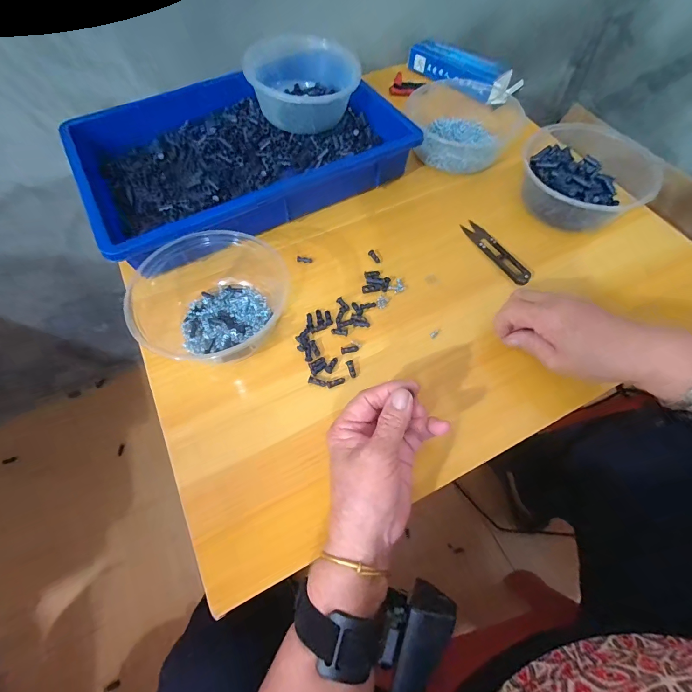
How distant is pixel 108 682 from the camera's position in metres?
0.60

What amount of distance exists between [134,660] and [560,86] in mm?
1461

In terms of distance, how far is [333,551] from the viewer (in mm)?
234

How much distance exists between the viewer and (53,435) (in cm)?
84.3

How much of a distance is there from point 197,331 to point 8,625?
2.575ft

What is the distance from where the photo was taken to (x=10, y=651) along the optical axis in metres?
0.64

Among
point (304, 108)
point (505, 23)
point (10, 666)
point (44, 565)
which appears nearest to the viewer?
point (304, 108)

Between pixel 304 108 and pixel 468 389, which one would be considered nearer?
pixel 468 389

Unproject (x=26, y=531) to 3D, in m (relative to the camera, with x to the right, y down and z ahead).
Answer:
(-0.682, 0.396, 0.764)

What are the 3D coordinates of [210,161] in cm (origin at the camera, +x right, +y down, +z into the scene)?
(-17.3, -23.5, 45.4)

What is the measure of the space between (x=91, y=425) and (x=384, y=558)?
869 millimetres

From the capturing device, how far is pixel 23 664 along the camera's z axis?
63.3 cm

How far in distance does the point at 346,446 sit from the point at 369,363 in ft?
0.34

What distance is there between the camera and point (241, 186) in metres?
0.45

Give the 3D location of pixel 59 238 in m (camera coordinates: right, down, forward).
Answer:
(-0.486, -0.182, 0.608)

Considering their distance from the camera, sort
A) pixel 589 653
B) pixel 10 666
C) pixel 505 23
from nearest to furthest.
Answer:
pixel 589 653, pixel 10 666, pixel 505 23

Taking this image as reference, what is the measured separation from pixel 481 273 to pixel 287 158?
0.29 meters

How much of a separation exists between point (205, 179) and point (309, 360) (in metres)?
0.28

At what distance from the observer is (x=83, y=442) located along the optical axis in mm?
835

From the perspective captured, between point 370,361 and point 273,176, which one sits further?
point 273,176

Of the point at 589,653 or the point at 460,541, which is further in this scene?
the point at 460,541

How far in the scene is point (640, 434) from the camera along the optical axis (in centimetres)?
41.4

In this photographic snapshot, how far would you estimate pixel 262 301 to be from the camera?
0.36 metres
